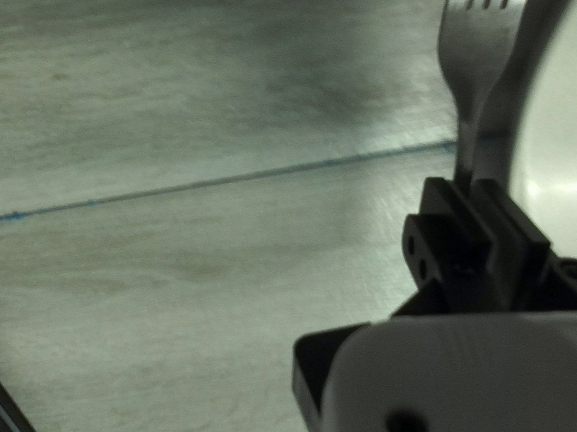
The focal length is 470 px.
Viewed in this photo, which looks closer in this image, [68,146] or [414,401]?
[414,401]

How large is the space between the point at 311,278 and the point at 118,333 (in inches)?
4.09

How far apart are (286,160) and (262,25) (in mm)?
54

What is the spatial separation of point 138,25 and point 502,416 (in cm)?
15.7

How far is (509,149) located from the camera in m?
0.190

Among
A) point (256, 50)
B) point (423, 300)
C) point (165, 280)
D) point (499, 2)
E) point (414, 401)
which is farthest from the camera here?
point (165, 280)

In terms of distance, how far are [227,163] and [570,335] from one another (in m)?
0.140

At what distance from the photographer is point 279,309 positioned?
0.782 feet

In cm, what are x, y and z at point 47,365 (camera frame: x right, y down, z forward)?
(-13.1, 8.2, 24.9)

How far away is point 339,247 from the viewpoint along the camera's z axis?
0.722ft

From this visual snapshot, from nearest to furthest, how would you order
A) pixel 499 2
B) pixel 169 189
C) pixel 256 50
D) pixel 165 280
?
pixel 499 2 < pixel 256 50 < pixel 169 189 < pixel 165 280

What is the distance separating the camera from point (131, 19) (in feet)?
0.525

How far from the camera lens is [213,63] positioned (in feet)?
0.559

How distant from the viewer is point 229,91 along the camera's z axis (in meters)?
0.177

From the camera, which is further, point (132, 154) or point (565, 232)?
point (565, 232)

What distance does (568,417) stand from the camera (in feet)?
0.222

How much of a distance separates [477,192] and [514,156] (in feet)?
0.167

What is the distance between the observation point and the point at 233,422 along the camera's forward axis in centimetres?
28.7

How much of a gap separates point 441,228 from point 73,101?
0.455 feet

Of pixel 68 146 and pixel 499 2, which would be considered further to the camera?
pixel 68 146

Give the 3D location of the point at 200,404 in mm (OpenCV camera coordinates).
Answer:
(-52, 112, 275)

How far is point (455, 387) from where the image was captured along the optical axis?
0.072 m

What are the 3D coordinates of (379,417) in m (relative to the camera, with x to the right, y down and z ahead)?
(0.013, 0.030, 0.069)
